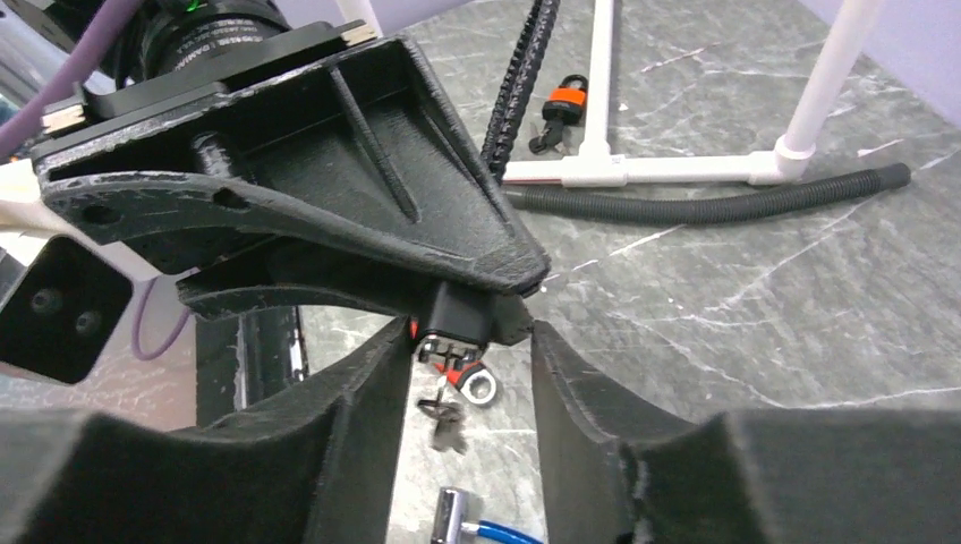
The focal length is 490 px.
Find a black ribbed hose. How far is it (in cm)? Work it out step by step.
Pixel: (768, 203)
Edges: (529, 210), (894, 188)
Span in the image = √((894 − 529)² + (210 − 188)²) = 366 px
Physical span ≈ 35.2 cm
Distance = focal length × physical span ÷ span in the image = 490 × 35.2 ÷ 366 = 47.1 cm
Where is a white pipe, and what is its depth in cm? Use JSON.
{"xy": [595, 146], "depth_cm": 53.6}
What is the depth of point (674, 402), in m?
0.421
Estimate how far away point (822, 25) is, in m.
0.594
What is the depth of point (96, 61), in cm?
16.2
